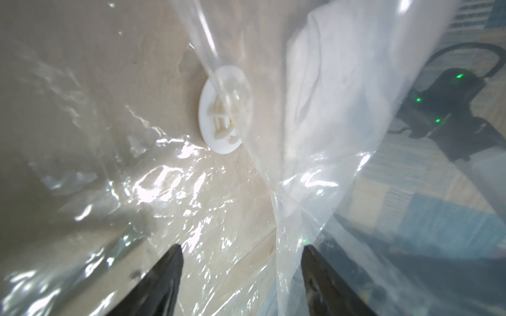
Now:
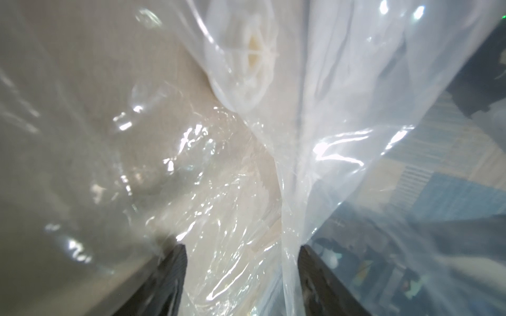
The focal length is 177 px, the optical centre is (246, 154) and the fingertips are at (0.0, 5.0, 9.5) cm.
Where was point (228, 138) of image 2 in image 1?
[215, 172]
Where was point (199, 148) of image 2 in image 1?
[192, 180]
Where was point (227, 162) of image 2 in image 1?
[215, 190]
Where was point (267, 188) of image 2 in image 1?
[250, 212]
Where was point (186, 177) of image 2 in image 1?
[181, 202]
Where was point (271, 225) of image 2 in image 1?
[257, 244]
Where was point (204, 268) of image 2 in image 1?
[195, 288]
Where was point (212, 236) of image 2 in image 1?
[202, 255]
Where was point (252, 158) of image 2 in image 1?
[237, 186]
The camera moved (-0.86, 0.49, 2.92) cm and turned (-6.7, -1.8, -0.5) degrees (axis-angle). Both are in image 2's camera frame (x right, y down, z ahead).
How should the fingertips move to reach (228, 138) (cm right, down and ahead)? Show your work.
Match in image 1: (215, 172)
Lens distortion: small, but non-square pixels can throw off triangulation
Depth: about 10.0 cm
Right of the camera = (x - centre x) * depth / focal length = (228 - 246) * 10.0 / 177 = -1.0 cm
Down from the camera = (y - centre y) * depth / focal length = (138 - 154) * 10.0 / 177 = -0.9 cm
Offset = (right, down, depth) - fingertips = (-1.0, -0.9, 10.0) - (0.0, 5.0, 9.5) = (-1.0, -5.9, 0.5) cm
Between the fingers? no
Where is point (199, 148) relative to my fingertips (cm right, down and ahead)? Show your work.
Match in image 1: (192, 180)
Lens distortion: small, but non-square pixels can throw off triangulation
Depth: about 8.6 cm
Right of the camera = (x - centre x) * depth / focal length = (199 - 246) * 8.6 / 177 = -2.3 cm
Down from the camera = (y - centre y) * depth / focal length = (148 - 154) * 8.6 / 177 = -0.3 cm
Offset = (right, down, depth) - fingertips = (-2.3, -0.3, 8.6) - (0.0, 5.0, 9.5) = (-2.3, -5.3, -0.9) cm
Between the fingers? no
